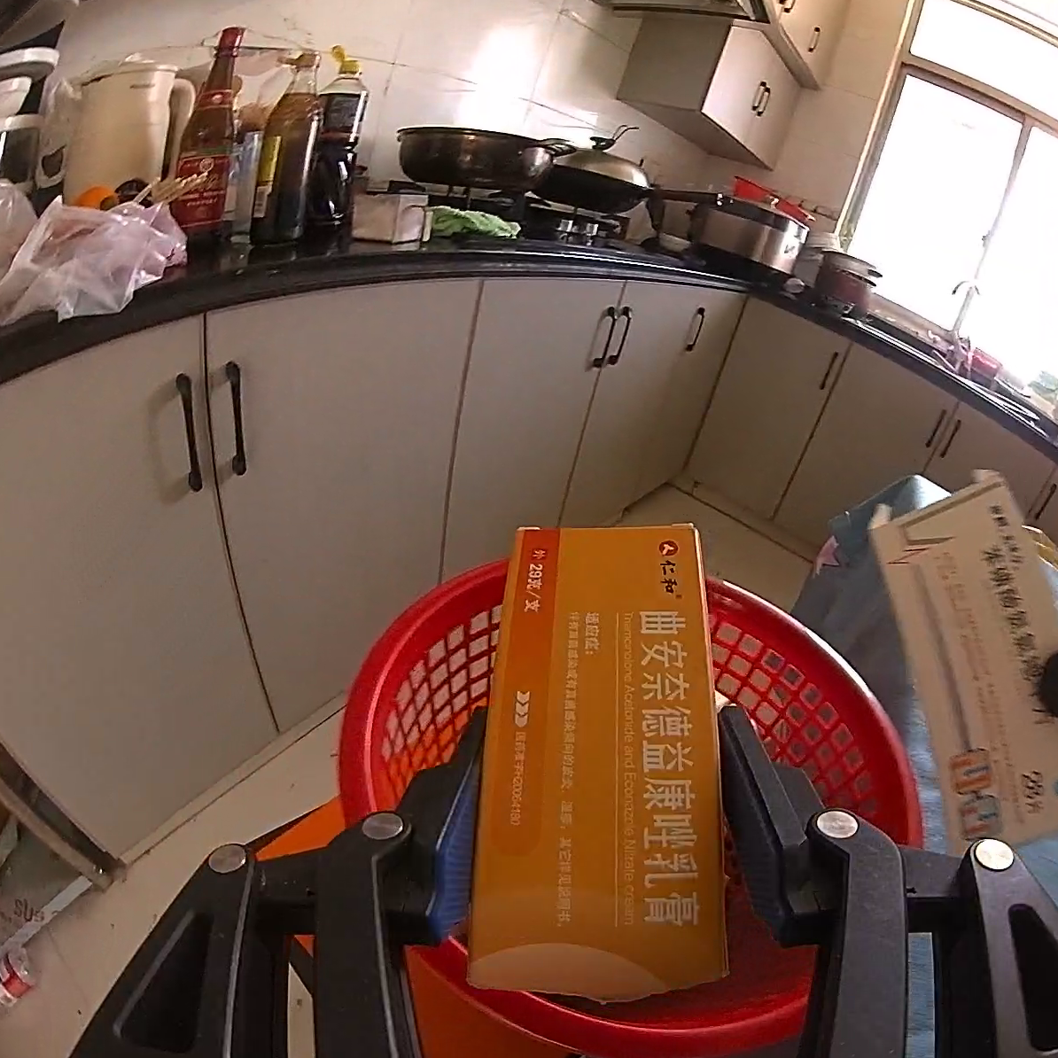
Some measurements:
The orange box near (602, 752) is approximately 4 cm in width.
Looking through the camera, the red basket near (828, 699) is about 23 cm away.
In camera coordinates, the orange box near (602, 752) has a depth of 10 cm.
